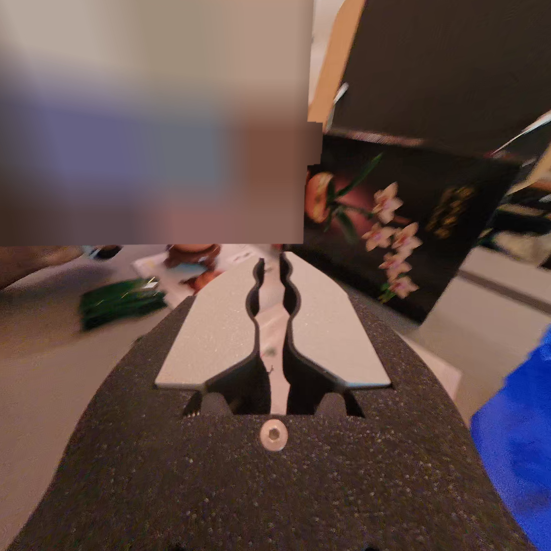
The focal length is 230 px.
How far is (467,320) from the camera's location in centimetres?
31.0

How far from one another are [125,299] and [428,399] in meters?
0.286

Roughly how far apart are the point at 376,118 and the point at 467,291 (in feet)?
0.997

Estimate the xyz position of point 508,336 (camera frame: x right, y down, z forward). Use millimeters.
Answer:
(295, 77, 293)

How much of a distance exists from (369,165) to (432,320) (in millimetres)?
212

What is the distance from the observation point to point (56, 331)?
231 mm

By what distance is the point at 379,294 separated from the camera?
31.2cm

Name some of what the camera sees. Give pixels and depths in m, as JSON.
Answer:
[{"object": "white instruction booklet", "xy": [270, 334], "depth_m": 0.255}]

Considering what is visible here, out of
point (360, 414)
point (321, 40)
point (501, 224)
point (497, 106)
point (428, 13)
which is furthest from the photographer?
point (321, 40)

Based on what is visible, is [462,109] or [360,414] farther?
[462,109]

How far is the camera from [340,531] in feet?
0.124

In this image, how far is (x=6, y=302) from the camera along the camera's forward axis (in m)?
0.254

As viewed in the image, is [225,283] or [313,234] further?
[313,234]

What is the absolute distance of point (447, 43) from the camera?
0.284m

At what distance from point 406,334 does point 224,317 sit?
268 mm

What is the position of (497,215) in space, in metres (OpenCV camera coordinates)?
(1.558, -0.421, 1.620)

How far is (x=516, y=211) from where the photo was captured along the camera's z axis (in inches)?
61.75

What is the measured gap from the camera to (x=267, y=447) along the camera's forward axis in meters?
0.049
